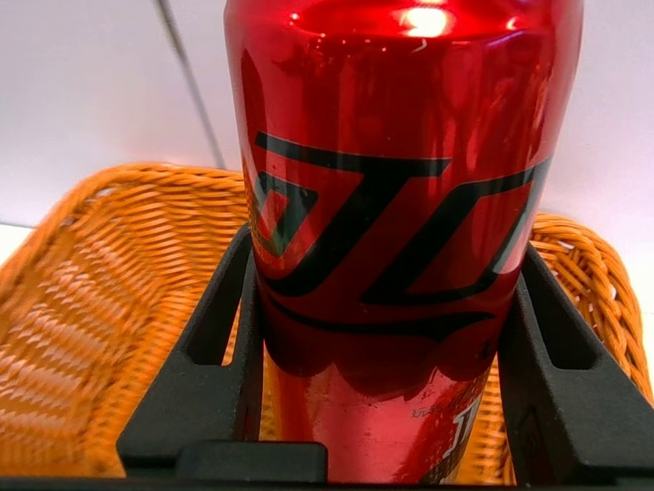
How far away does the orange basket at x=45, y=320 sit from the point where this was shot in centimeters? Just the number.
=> 24.2
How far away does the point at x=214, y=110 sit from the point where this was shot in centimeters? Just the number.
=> 23.5
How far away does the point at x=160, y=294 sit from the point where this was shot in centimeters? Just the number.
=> 30.7
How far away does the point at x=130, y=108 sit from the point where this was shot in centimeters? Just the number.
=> 24.8
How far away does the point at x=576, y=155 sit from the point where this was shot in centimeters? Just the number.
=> 21.0
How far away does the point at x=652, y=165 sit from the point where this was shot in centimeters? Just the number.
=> 20.5
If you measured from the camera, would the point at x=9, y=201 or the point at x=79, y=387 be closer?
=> point at x=79, y=387
